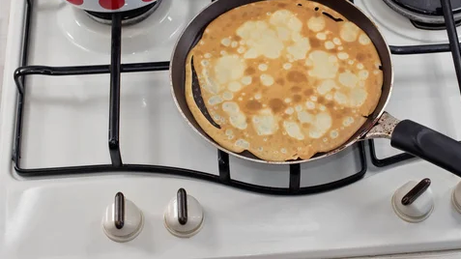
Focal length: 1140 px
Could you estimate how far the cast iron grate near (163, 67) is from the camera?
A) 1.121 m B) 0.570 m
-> A) 1.121 m
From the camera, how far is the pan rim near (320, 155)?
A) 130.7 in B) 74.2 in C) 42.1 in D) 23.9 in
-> C) 42.1 in
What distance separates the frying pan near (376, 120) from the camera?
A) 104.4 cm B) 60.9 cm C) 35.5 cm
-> A) 104.4 cm
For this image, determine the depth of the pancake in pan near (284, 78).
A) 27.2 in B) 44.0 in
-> B) 44.0 in
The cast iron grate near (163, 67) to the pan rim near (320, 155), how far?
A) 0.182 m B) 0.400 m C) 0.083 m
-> A) 0.182 m
